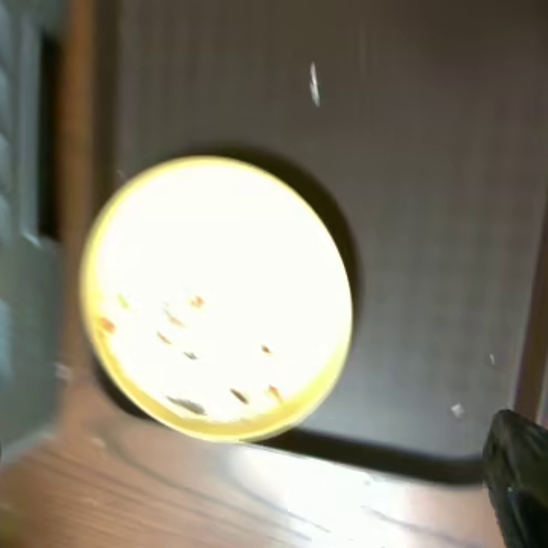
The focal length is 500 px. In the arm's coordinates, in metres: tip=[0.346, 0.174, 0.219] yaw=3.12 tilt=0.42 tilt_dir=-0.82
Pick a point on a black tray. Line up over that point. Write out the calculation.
Black tray: pixel (433, 149)
Where the gripper would land: (343, 285)
Offset right in the picture ≈ 0.048 m
Offset up in the picture ≈ 0.081 m
Picture right, in the arm's axes = (cos(yaw), sin(yaw)) = (cos(3.12), sin(3.12)) = (-1.000, 0.022)
Picture up, in the arm's axes = (-sin(yaw), cos(yaw)) = (-0.022, -1.000)
Move = offset right * picture right + offset up * picture up = 0.048 * (-1.000, 0.022) + 0.081 * (-0.022, -1.000) = (-0.050, -0.080) m
Goal = tip + move = (0.346, 0.174) + (-0.050, -0.080) = (0.296, 0.094) m
Distance to move = sqrt((-0.050)^2 + (-0.080)^2) = 0.094 m
Already lined up (within 0.02 m)? 0.094 >= 0.02, so no
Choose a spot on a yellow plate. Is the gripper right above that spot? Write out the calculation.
Yellow plate: pixel (206, 219)
Where the gripper would land: (343, 285)
Offset right in the picture ≈ -0.092 m
Offset up in the picture ≈ 0.039 m
Picture right, in the arm's axes = (cos(yaw), sin(yaw)) = (cos(3.12), sin(3.12)) = (-1.000, 0.022)
Picture up, in the arm's axes = (-sin(yaw), cos(yaw)) = (-0.022, -1.000)
Move = offset right * picture right + offset up * picture up = -0.092 * (-1.000, 0.022) + 0.039 * (-0.022, -1.000) = (0.091, -0.041) m
Goal = tip + move = (0.346, 0.174) + (0.091, -0.041) = (0.437, 0.133) m
Distance to move = sqrt(0.091^2 + (-0.041)^2) = 0.100 m
Lined up (within 0.02 m)? 0.100 >= 0.02, so no
